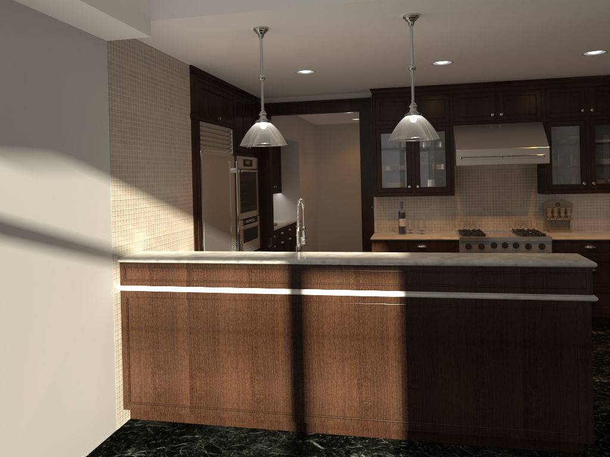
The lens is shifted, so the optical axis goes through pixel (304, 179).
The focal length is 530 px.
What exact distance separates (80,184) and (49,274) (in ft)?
1.81

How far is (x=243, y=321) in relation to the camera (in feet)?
10.7

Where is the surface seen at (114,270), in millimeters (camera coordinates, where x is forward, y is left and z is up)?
(3368, 1223, -587)

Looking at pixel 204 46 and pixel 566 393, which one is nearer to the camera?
pixel 566 393

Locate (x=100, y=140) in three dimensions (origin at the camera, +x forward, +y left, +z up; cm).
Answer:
(326, 127, 24)

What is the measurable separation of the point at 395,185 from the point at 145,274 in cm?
340

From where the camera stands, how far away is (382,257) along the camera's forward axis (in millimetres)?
3171

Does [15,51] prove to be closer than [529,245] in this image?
Yes

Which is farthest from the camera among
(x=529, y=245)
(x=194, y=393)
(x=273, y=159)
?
(x=273, y=159)

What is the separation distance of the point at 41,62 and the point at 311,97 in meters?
4.07

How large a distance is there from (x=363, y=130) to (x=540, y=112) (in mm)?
1974

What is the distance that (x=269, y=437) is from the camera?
3.22 meters

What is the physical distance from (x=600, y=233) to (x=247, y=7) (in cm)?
457

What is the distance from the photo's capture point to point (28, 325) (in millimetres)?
2621

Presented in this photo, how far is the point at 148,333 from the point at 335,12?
7.74 feet

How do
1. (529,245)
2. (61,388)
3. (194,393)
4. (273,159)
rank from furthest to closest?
(273,159) > (529,245) > (194,393) > (61,388)

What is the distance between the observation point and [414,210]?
6.29 m

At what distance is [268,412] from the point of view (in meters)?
3.24

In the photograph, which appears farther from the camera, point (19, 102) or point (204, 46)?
point (204, 46)

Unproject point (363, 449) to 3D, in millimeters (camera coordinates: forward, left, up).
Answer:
(3047, -340, -1570)

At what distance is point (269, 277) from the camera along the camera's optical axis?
3237mm

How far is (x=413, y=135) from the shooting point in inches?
125

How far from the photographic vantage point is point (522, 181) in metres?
6.04
